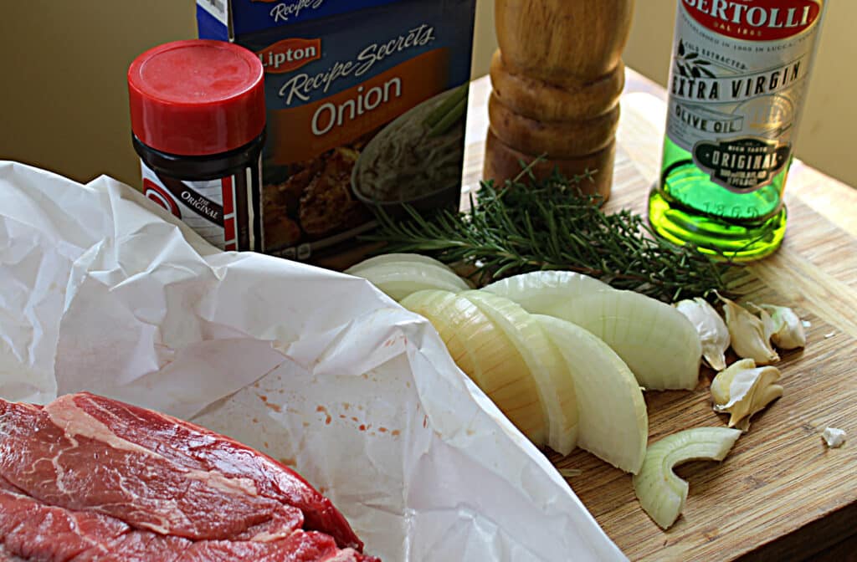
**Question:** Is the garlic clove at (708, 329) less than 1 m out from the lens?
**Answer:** Yes.

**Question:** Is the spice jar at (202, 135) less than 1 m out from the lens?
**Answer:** Yes.

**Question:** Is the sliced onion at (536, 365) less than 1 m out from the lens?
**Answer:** Yes.

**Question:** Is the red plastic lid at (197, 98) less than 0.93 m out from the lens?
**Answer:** Yes.

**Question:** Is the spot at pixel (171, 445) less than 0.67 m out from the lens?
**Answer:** Yes.

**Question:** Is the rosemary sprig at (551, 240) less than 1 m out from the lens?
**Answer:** Yes.

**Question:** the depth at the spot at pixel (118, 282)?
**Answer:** 0.571 m.

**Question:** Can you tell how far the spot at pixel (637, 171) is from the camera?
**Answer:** 0.781 m.

